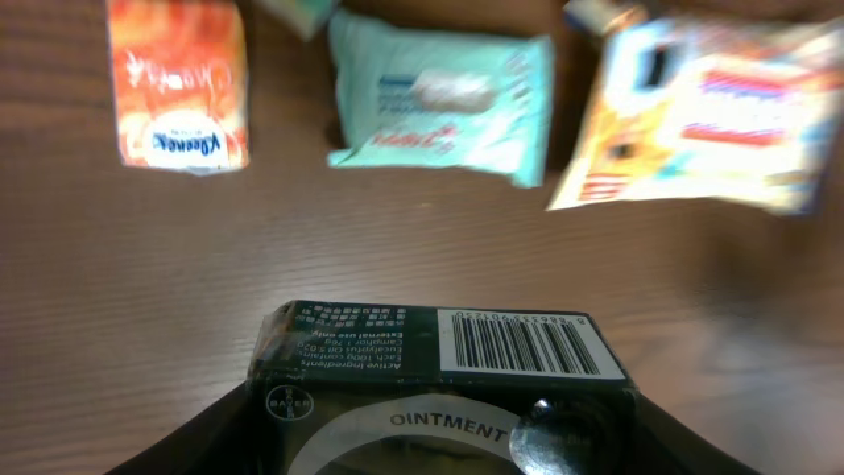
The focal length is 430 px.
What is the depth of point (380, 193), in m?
0.25
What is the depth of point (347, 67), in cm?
21.3
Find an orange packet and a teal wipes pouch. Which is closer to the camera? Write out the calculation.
Orange packet: at (177, 38), depth ≈ 18.6 cm
Teal wipes pouch: at (443, 93), depth ≈ 21.8 cm
Compare the depths: 18.6 < 21.8
Answer: orange packet
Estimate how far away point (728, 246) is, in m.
0.34
